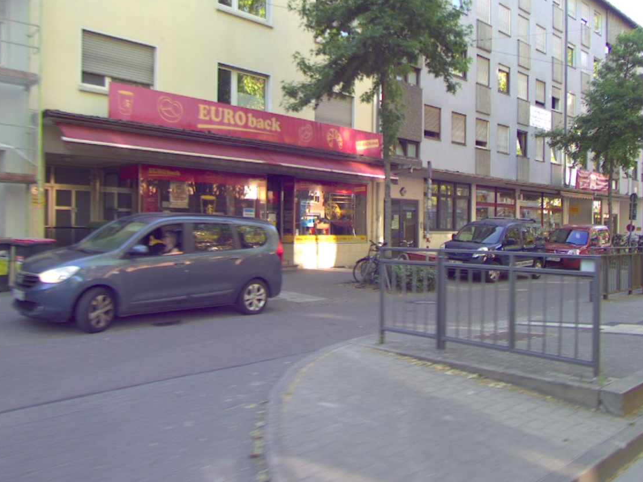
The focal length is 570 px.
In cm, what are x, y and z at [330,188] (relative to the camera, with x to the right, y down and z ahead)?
(26, -168, 1908)

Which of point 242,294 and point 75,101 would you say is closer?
point 242,294

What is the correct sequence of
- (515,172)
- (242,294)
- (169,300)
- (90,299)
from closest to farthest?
(90,299) → (169,300) → (242,294) → (515,172)

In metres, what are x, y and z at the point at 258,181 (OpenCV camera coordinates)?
(-1.89, -1.69, 16.81)

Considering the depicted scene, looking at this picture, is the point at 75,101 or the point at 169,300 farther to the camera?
the point at 75,101

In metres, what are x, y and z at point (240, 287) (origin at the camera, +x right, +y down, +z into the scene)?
(-1.37, 0.76, 9.49)

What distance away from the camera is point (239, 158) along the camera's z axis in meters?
14.5

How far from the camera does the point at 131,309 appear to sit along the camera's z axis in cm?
820

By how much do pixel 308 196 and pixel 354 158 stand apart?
415 cm

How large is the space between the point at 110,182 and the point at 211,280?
761cm

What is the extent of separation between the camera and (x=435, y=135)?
23464mm

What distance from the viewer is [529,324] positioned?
7.98m

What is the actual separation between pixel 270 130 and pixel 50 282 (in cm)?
951

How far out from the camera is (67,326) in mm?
7897

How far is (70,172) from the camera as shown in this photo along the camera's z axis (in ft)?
50.0

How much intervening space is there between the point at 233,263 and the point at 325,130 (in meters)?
9.24

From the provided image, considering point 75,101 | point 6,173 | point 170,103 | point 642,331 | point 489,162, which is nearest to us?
point 642,331

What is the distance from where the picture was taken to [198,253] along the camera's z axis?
29.3 ft

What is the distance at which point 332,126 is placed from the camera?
58.7ft

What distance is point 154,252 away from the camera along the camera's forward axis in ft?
32.0

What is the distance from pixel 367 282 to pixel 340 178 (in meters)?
5.62

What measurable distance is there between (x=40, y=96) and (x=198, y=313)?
5.74 meters

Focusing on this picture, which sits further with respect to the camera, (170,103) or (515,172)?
(515,172)
